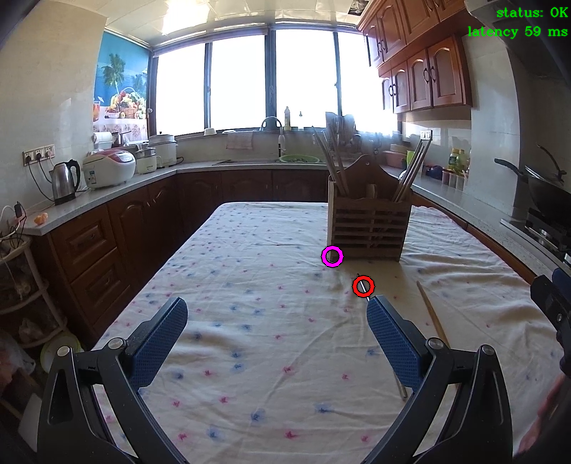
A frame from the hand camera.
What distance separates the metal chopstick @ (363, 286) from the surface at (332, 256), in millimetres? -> 89
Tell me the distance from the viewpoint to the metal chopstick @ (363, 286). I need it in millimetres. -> 304
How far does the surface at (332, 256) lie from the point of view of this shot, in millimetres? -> 379
